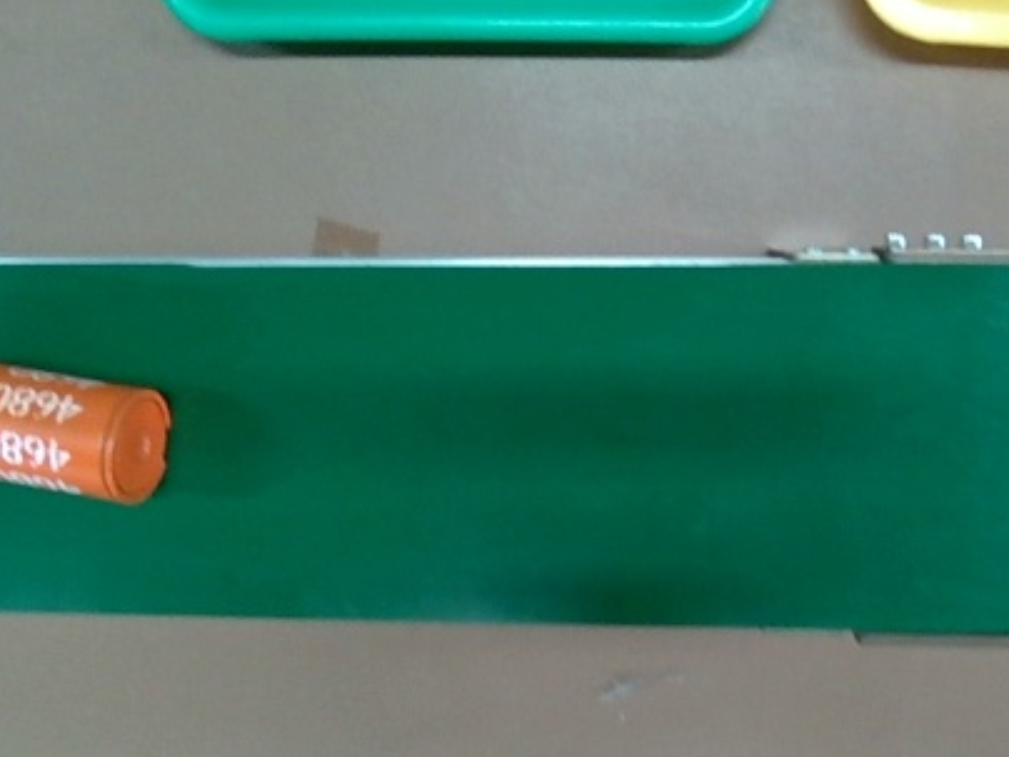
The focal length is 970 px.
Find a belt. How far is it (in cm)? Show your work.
Pixel: (573, 435)
Edge pixels: (454, 261), (454, 620)
Span in the image = 620 − 261 = 359 px
True span ≈ 14.7 cm
Distance from the camera = focal length × true span ÷ span in the image = 970 × 14.7 ÷ 359 = 39.7 cm
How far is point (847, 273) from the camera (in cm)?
36.3
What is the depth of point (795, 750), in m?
0.493
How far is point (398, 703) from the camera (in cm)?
49.5
